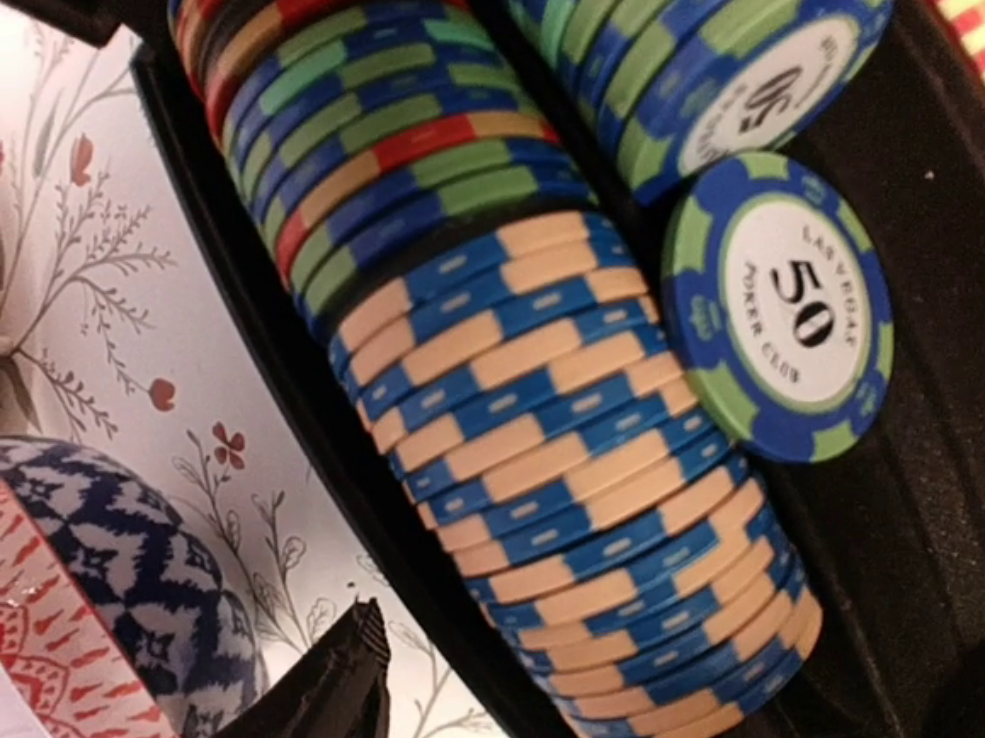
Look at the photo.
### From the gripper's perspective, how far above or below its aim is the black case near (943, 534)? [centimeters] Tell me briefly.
2.3 cm up in the tool frame.

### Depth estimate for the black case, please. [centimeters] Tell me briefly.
Its depth is about 7.9 cm.

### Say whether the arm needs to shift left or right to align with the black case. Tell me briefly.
Right.

